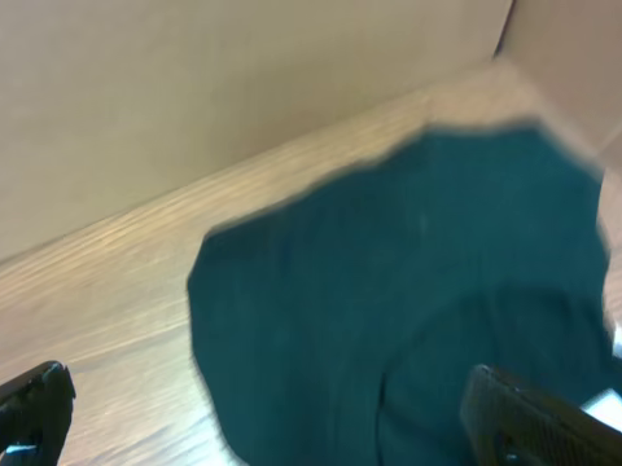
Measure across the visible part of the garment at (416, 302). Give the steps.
Real size ~ 39.2 cm
Edges: (193, 345), (607, 266)
Apparent size = sqrt((607 - 193)**2 + (345 - 266)**2) = 421 px
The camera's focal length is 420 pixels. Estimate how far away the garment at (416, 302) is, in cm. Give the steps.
Depth = focal length * real size / apparent size = 420 * 39.2 / 421 = 39.1 cm
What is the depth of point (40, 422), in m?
0.08
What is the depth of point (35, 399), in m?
0.08
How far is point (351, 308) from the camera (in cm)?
40.3
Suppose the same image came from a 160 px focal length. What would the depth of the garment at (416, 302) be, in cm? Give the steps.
Depth = focal length * real size / apparent size = 160 * 39.2 / 421 = 14.9 cm
